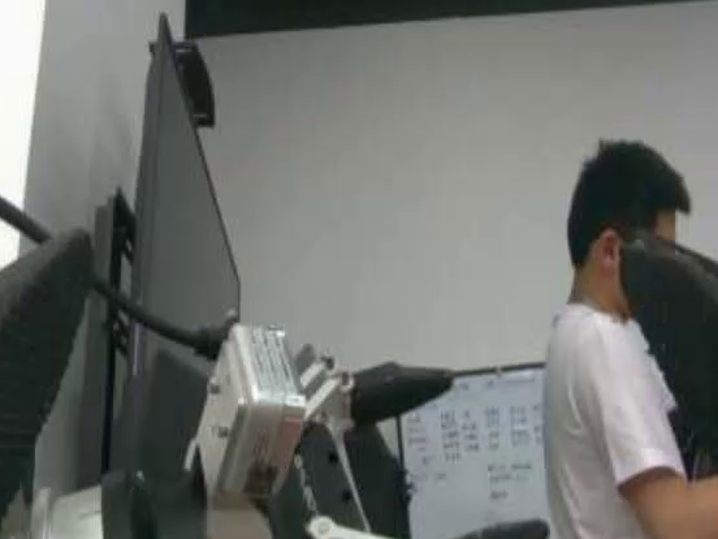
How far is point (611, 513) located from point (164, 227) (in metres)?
0.910

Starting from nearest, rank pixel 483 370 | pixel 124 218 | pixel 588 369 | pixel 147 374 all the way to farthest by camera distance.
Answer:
pixel 147 374
pixel 124 218
pixel 588 369
pixel 483 370

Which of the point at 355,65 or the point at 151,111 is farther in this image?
the point at 355,65

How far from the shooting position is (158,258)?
3.066 ft

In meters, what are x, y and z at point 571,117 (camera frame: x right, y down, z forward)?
(1.068, -0.581, 3.326)

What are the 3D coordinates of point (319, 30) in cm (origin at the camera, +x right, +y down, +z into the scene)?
(-22.3, -96.0, 337.5)

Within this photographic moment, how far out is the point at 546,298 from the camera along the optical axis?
3.080 meters

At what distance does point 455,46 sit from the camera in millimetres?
3402

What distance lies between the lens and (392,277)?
3088mm

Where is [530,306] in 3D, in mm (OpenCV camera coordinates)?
(794, 129, 3090)

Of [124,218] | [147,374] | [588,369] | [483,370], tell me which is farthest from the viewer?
[483,370]

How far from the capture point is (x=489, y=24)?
3.440m

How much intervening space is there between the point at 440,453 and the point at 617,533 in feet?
5.376

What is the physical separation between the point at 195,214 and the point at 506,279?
215.0 cm

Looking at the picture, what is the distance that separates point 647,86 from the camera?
3375mm

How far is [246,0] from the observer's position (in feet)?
10.716

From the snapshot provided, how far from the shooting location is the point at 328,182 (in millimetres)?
3184

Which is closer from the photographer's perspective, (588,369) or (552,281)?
(588,369)

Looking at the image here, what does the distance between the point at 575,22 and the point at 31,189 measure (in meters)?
3.133

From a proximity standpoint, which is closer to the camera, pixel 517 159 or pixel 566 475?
pixel 566 475

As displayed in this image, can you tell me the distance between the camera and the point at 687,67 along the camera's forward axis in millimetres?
3404

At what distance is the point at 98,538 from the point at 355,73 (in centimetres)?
317.0

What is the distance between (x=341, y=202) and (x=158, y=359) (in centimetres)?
226.1
